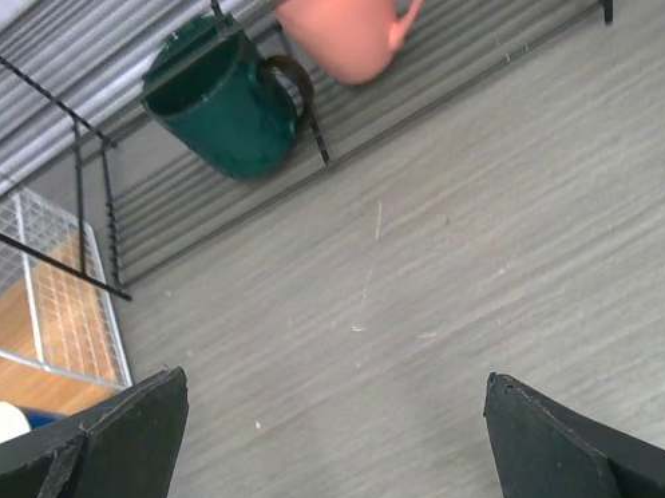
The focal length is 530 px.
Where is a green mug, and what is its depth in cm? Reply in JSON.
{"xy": [226, 106], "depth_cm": 34.5}
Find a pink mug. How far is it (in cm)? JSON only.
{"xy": [348, 34], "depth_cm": 34.8}
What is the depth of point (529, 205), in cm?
31.9
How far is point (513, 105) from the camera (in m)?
0.346
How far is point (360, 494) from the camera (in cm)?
30.8
